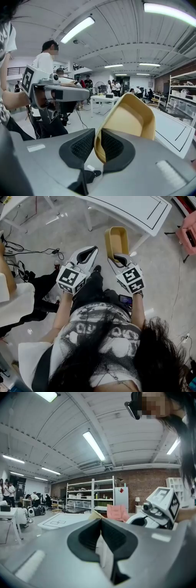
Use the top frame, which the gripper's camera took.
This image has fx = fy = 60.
* **depth reading for the point at 82,64:** 4.09 m.
* **the point at 61,53 z distance from camera:** 2.38 m.
* **3D distance between the point at 141,56 and the point at 82,64:** 4.05 m.
* **point-to-point distance the point at 45,88–the point at 65,58:** 3.83 m.
* **camera-to-point at 65,58 distance:** 2.69 m.
* **nearest pick (the point at 45,88, the point at 141,56):** The point at 45,88.
* **further back: the point at 114,52 or the point at 123,73:** The point at 123,73.
